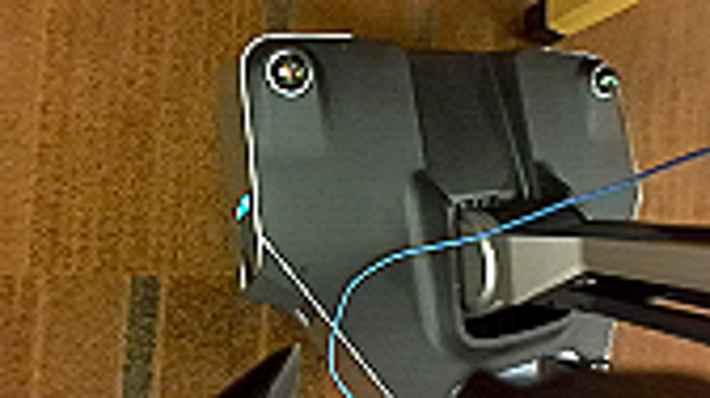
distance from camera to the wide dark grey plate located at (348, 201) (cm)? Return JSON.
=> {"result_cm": 46.8}
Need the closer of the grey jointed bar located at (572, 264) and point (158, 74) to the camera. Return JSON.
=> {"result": "grey jointed bar located at (572, 264)"}
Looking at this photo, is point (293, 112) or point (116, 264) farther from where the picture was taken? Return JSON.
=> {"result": "point (116, 264)"}
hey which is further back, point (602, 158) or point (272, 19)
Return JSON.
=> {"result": "point (272, 19)"}
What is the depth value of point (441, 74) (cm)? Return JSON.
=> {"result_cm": 59.1}
